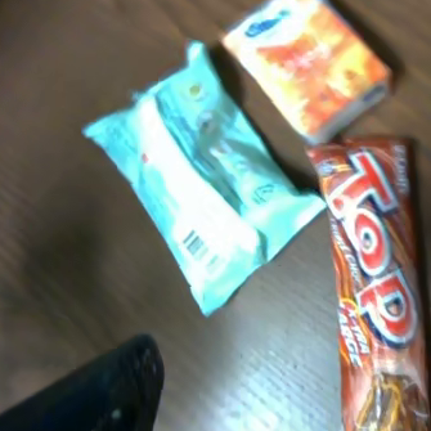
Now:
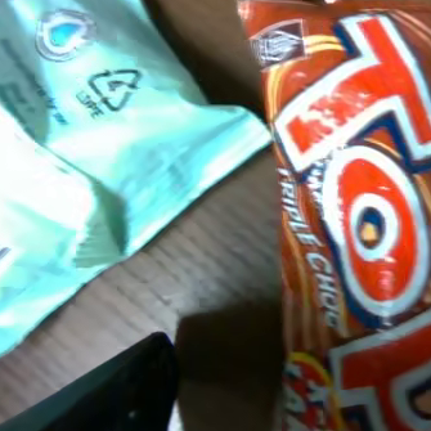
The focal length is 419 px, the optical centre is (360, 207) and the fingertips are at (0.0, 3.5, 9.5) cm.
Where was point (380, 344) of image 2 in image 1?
[373, 286]
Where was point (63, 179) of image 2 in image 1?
[248, 230]
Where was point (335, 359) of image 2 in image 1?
[358, 297]
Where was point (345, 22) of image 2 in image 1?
[351, 157]
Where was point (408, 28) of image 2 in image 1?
[378, 156]
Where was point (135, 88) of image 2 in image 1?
[272, 192]
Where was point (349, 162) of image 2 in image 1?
[357, 215]
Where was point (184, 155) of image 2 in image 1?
[291, 217]
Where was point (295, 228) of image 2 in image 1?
[338, 243]
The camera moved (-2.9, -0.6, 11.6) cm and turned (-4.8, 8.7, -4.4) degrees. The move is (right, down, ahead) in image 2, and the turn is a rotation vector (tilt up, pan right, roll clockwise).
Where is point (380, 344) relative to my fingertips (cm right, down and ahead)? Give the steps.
Match in image 1: (373, 286)
Lens distortion: small
Corrected for the turn = (373, 286) rotated by (4.8, -8.7, 4.4) degrees = (305, 249)
Shift in y = 249 - 344 = -95 px
Pixels from centre = 249 - 207 = 42 px
Depth = (focal length * move down - pixels from centre * move ahead) / shift = (419 * (-0.6) - 42 * 11.6) / (-95) = (-251.4 - 487.2) / (-95) = -738.6 / (-95) = 7.8 cm
Right of the camera = (x - centre x) * depth / focal length = (380 - 360) * 7.8 / 419 = 0.4 cm
Down from the camera = (y - centre y) * depth / focal length = (344 - 207) * 7.8 / 419 = 2.6 cm
Offset = (right, down, depth) - fingertips = (0.4, 2.6, 7.8) - (0.0, 3.5, 9.5) = (0.4, -0.9, -1.7) cm
Between the fingers? maybe
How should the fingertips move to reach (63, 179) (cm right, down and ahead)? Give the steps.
Match in image 1: (248, 230)
Lens distortion: small
Corrected for the turn = (248, 230) rotated by (4.8, -8.7, 4.4) degrees = (176, 183)
Shift in x = 176 - 63 = 113 px
Pixels from centre = 176 - 360 = -184 px
Depth = (focal length * move right - pixels from centre * move ahead) / shift = (419 * (-2.9) - (-184) * 11.6) / 113 = (-1215.1 - (-2134.4)) / 113 = 919.3 / 113 = 8.1 cm
Right of the camera = (x - centre x) * depth / focal length = (63 - 360) * 8.1 / 419 = -5.7 cm
Down from the camera = (y - centre y) * depth / focal length = (179 - 207) * 8.1 / 419 = -0.5 cm
Offset = (right, down, depth) - fingertips = (-5.7, -0.5, 8.1) - (0.0, 3.5, 9.5) = (-5.7, -4.0, -1.4) cm
Between the fingers? no
